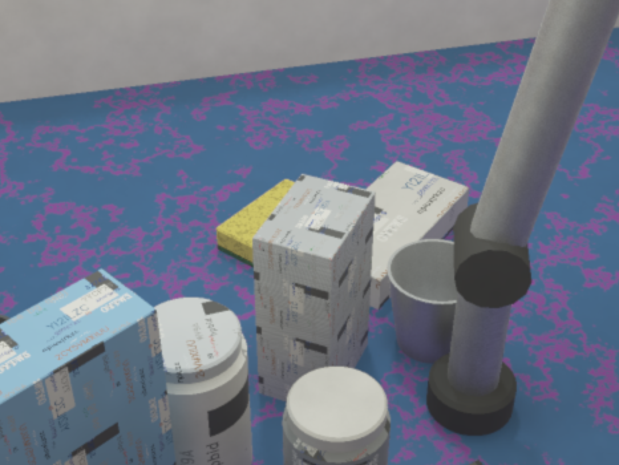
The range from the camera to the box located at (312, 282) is 30.0 inches.
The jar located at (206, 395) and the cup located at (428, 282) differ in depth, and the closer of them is the jar.
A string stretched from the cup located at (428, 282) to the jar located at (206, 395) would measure 11.6 inches.
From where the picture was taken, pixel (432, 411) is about 32.9 inches away.
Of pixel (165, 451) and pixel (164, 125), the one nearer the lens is pixel (165, 451).
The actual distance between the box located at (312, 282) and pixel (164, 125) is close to 20.2 inches.
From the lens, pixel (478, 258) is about 28.3 inches away.
